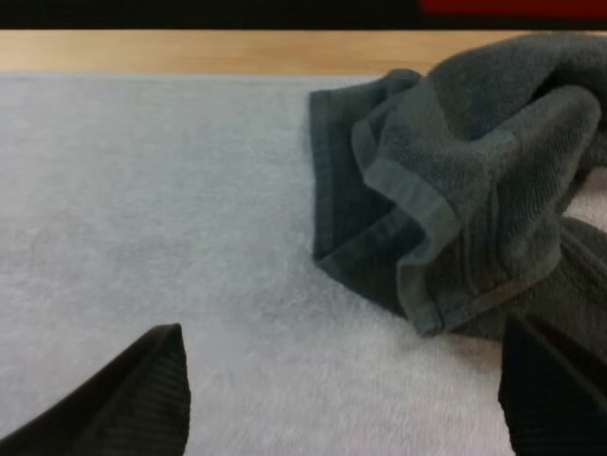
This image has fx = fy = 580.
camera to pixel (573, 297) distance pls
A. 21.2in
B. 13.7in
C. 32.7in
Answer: B
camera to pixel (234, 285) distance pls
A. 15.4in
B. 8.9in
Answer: A
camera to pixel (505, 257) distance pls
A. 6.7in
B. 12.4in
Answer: B
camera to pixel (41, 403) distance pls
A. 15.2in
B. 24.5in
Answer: A
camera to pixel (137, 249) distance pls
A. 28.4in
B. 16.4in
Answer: B
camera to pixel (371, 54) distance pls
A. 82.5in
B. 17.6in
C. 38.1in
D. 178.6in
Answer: B
